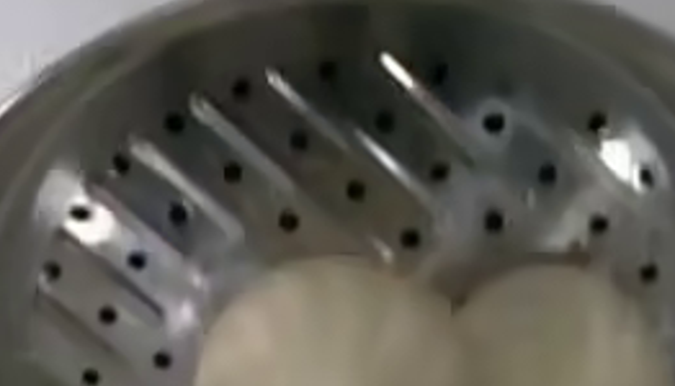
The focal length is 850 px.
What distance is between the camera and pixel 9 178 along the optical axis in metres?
0.26

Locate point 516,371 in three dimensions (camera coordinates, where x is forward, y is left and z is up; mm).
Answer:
(267, -56, -57)

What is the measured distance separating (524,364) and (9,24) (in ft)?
0.97

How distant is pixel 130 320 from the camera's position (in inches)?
11.41

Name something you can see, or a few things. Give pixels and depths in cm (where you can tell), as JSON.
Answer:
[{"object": "baozi", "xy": [325, 361]}, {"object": "perforated steamer floor", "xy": [238, 147], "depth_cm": 27.4}]

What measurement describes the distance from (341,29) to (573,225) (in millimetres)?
100

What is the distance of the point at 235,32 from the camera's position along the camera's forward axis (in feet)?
0.87

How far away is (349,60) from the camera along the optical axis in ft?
0.88

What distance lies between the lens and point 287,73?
26.8 cm

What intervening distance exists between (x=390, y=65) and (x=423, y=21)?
1.7cm

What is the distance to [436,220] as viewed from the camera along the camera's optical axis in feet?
0.92

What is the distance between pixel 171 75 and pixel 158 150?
2.6 centimetres

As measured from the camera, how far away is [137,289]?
0.29 metres

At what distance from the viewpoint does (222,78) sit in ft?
0.88

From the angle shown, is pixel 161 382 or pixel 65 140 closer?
pixel 65 140

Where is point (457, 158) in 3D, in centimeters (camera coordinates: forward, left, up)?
(27.7, -3.8, 1.1)
